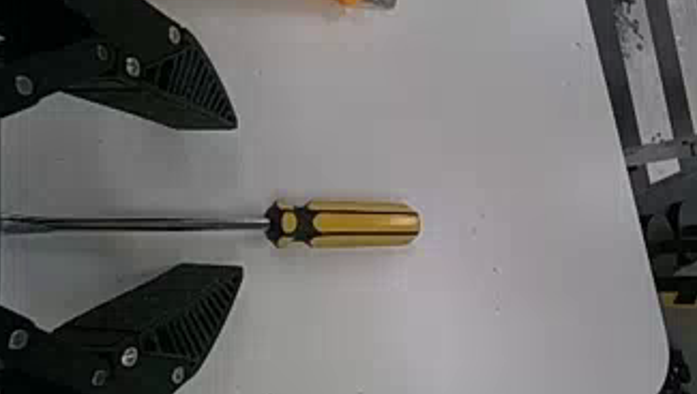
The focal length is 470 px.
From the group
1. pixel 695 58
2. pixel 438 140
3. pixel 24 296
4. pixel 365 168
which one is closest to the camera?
pixel 24 296

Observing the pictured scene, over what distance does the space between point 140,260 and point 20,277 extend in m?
0.04

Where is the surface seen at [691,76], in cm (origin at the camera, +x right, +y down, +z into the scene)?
(205.0, -72.7, 260.3)

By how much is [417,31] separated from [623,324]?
0.30 metres

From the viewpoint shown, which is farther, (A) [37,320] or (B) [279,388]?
(B) [279,388]

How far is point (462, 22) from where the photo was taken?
31.1 cm

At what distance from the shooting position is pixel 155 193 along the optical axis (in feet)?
0.62

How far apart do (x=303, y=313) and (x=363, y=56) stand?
5.58 inches

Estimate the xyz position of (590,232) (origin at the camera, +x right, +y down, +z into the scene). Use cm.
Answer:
(20.1, 2.9, 36.8)

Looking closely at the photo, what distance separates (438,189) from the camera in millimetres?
278

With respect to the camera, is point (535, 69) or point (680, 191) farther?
point (680, 191)

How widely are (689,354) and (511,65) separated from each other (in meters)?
2.32

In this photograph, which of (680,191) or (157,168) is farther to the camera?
(680,191)

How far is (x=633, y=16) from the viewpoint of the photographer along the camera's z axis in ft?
7.33

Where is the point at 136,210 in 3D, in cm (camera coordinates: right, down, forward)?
(-8.1, 0.5, 18.6)

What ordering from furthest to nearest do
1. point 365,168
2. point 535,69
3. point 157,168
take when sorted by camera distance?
1. point 535,69
2. point 365,168
3. point 157,168

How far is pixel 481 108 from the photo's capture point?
310mm

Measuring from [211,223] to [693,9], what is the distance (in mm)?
3605

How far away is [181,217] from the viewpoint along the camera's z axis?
0.639ft

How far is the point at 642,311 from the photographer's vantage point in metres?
0.40

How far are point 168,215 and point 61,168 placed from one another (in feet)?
0.13

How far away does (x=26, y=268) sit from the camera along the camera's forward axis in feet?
0.54

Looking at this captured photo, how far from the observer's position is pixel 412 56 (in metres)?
0.28
